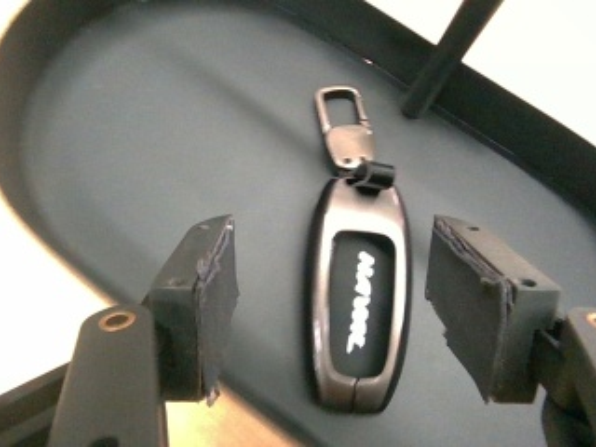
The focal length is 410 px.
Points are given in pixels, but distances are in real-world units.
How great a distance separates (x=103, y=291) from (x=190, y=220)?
0.04m

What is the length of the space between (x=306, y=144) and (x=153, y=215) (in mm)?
73

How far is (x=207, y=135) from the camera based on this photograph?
18.1 cm

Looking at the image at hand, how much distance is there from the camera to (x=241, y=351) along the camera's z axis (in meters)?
0.16

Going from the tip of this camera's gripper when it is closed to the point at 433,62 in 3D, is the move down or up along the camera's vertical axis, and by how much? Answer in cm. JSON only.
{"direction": "up", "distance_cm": 7.0}

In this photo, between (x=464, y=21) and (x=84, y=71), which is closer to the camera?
(x=464, y=21)

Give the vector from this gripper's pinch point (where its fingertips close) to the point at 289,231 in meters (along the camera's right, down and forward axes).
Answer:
(-0.012, -0.003, 0.059)

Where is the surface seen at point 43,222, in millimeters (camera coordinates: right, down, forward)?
(-103, 0, 163)

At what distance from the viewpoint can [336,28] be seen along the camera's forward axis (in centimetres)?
19.3

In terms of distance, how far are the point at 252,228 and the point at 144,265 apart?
46mm

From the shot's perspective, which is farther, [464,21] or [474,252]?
[464,21]

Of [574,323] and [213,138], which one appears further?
[213,138]

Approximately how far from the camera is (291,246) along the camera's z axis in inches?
6.70

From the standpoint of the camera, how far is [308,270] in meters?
0.16

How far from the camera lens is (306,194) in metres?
0.18

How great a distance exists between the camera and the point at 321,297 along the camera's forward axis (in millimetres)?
152

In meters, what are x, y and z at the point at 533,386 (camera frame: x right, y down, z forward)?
(0.042, 0.029, 0.072)

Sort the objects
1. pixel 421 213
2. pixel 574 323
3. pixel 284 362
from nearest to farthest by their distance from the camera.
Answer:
pixel 574 323
pixel 284 362
pixel 421 213

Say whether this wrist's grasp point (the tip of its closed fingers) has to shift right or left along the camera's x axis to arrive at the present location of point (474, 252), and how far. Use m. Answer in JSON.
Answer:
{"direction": "right", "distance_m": 0.027}

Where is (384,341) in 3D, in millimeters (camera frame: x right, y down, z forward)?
(32, 44, 149)

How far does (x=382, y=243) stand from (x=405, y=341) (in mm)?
38

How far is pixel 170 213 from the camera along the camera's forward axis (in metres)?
0.17

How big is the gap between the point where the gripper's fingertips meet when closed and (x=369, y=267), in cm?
4.9

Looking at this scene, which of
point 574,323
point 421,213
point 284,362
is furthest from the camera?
point 421,213

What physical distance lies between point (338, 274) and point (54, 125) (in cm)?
13.9

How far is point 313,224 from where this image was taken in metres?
0.16

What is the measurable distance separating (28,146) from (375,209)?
14.9 centimetres
